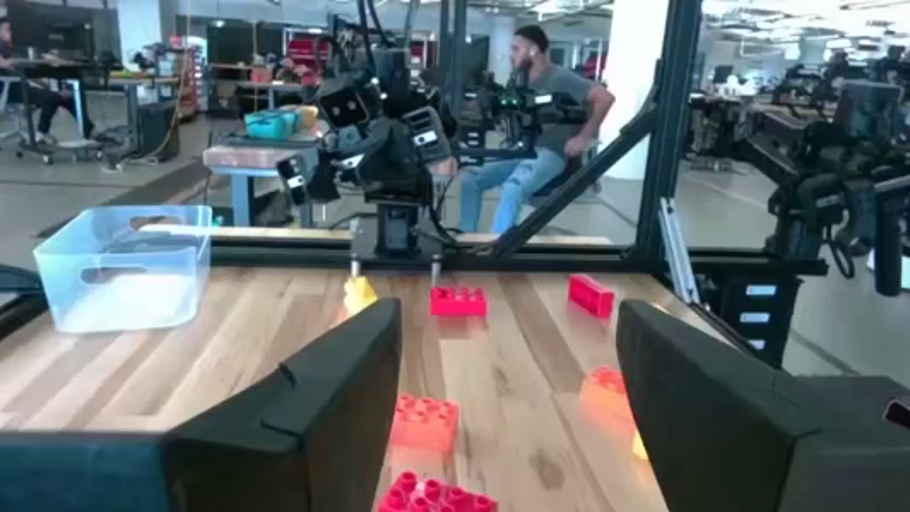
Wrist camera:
### Is the red block at (425, 416) higher or lower than the gripper's aim point in the wrist camera, and by what distance in centimeters? Roughly is fine. Write numbers in words.
twenty-one centimetres down

### How much distance separates the camera from the red block at (425, 416) in centimeters? Roughly is fine. Write numbers in words.
forty centimetres

